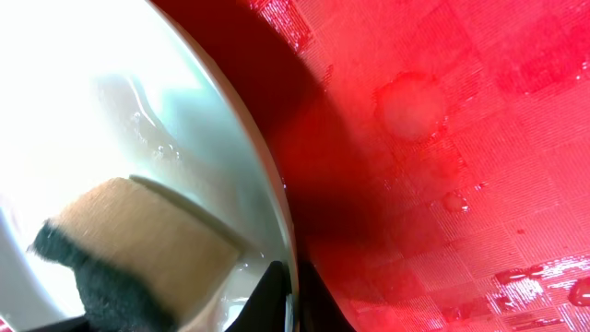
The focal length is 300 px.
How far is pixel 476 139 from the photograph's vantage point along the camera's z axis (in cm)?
6.9

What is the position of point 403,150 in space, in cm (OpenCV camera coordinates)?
(2.8, -0.4, 7.6)

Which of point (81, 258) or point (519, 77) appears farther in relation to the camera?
point (81, 258)

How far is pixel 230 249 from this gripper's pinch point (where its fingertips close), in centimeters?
2.2

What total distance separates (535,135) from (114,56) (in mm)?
114

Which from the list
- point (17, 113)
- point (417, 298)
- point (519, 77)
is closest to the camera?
point (519, 77)

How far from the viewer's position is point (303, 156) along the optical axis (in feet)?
0.283

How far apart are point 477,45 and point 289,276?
0.073 meters

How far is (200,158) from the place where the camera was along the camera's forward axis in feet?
0.302

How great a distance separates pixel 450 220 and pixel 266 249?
2.10 inches

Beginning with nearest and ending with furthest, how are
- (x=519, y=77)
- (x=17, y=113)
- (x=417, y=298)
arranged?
(x=519, y=77) → (x=417, y=298) → (x=17, y=113)

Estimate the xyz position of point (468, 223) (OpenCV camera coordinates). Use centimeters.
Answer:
(4.5, 1.5, 7.5)

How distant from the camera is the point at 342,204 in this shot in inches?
3.41

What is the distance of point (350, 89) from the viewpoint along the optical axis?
0.076 meters

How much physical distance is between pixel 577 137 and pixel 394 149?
0.121 feet

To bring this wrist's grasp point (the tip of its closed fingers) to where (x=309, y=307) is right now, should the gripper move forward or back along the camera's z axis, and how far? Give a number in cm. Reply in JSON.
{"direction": "back", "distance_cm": 3.0}

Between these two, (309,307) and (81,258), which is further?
(81,258)

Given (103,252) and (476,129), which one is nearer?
(476,129)

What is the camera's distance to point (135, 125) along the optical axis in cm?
9.8

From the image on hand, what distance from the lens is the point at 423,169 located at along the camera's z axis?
0.075 metres

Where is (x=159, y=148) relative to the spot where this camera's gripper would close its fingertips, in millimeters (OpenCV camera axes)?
(-43, -40, 3)

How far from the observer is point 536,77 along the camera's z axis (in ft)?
0.201

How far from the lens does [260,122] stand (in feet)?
0.287

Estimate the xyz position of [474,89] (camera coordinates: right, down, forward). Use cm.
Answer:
(4.0, -1.7, 6.6)

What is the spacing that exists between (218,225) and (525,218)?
8.4 cm

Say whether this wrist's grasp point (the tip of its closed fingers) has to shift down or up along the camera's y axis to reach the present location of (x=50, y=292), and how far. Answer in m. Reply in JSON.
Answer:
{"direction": "down", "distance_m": 0.033}

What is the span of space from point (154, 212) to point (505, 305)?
0.107 metres
